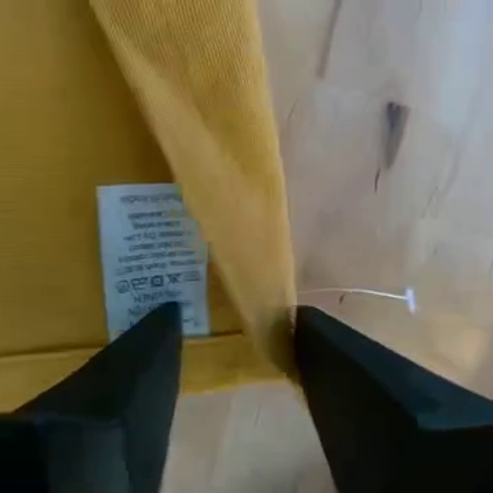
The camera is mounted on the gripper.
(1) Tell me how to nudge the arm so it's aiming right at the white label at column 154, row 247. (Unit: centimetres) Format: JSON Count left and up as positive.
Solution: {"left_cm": 2.0, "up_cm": 2.0}
